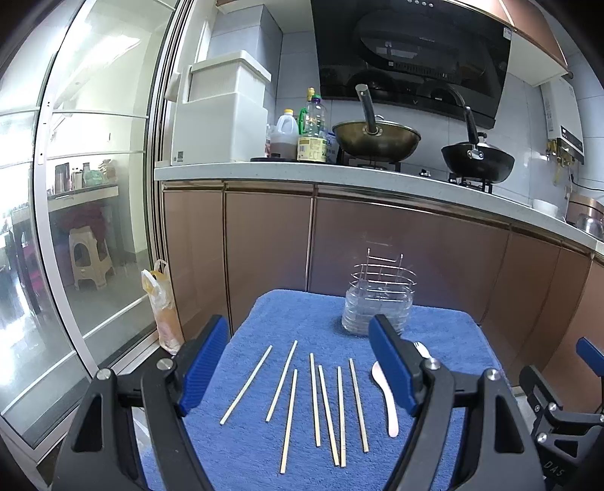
what is distance of pixel 299,230 to the camera
Use mm. Return JSON.
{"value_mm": 601}
How far away from the viewer does pixel 209,149 sit? Use mm. Return JSON.
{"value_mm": 591}
Which would the camera see as farther away: pixel 250,295 or pixel 304,425? Return JSON.
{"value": "pixel 250,295"}
Pixel 250,295 is how far from pixel 399,151? Use mm. Return JSON.
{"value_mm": 687}
